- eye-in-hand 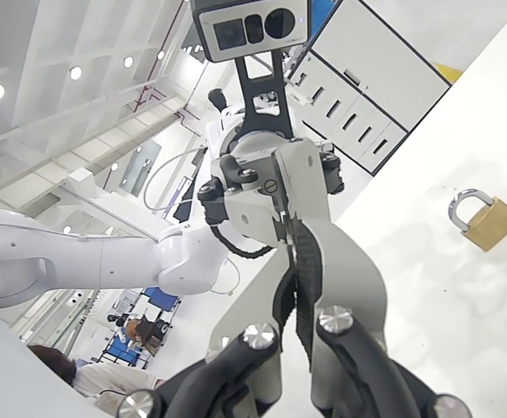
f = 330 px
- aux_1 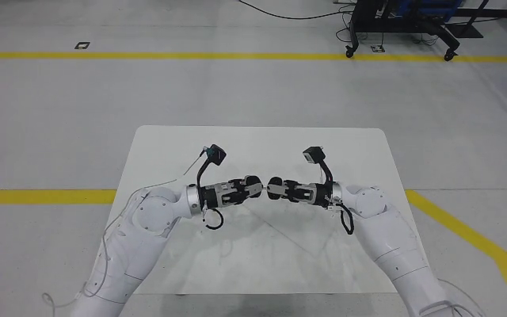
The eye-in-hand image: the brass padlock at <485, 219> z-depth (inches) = 10.8
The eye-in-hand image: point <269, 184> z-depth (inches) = 8.1
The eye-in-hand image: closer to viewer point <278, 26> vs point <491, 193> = point <278, 26>
